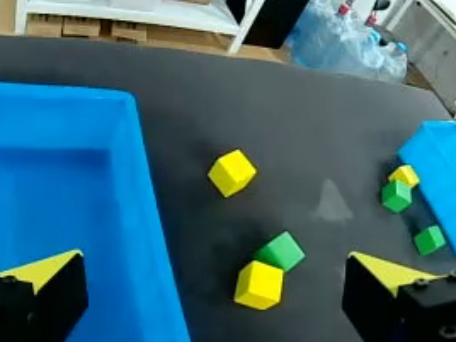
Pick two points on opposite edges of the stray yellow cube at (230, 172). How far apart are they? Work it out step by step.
True span: about 4.0 cm
Edges: (216, 185), (248, 158)
Span in pixels = sqrt((248 - 216)^2 + (185 - 158)^2) = 42 px
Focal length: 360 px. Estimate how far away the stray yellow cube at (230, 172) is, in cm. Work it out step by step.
Distance from the camera = focal length * true span / span in pixels = 360 * 4.0 / 42 = 34.3 cm
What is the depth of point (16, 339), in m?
0.065
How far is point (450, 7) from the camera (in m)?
2.755
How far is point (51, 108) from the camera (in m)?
0.271
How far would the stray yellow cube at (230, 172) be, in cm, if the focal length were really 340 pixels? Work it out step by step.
Distance from the camera = focal length * true span / span in pixels = 340 * 4.0 / 42 = 32.4 cm
